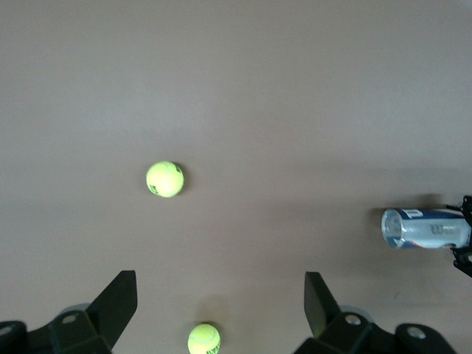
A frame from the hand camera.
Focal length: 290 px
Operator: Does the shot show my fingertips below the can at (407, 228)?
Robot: yes
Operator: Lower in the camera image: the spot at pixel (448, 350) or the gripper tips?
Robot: the spot at pixel (448, 350)
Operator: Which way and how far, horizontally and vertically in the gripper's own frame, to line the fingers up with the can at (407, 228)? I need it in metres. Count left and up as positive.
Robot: [-0.304, -0.050]
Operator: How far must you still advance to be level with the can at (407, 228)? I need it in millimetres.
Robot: 327
